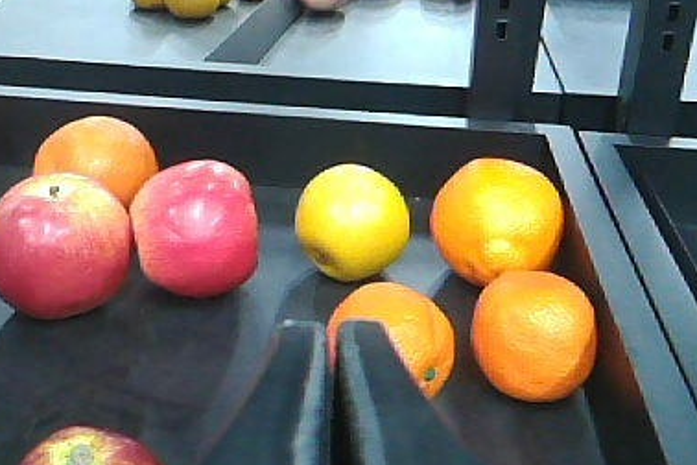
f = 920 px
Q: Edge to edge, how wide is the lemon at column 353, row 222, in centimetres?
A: 8.1
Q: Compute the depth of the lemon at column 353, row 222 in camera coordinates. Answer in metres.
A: 0.633
